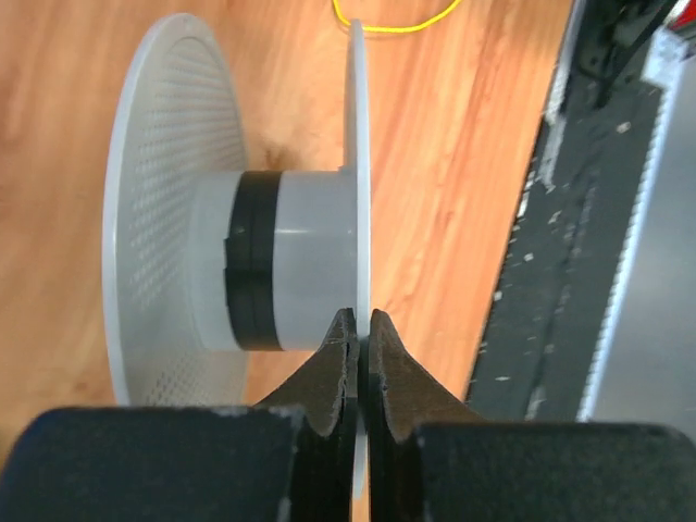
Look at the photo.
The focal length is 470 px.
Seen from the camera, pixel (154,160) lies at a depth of 15.2 centimeters.
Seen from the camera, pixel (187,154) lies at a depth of 17.9 centimeters.
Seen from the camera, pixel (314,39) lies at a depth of 34.2 centimeters.
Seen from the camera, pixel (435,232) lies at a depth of 37.5 centimeters.
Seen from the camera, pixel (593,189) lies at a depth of 40.8 centimeters.
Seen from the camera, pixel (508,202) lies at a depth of 39.1 centimeters.
